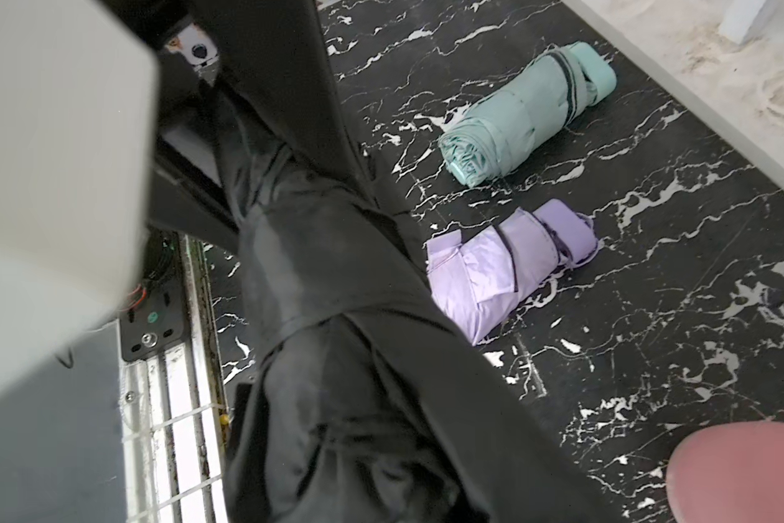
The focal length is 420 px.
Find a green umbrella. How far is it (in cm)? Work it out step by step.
Location: (522, 116)
Edge pixels: (449, 172), (598, 54)
Apparent size = √((598 - 449)² + (172 - 54)²) = 190 px
True size ≈ 16.8 cm
Distance from the camera = focal length × true size / apparent size = 420 × 16.8 / 190 = 37.1 cm
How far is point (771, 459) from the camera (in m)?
0.218
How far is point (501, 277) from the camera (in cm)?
29.9
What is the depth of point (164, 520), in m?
0.343
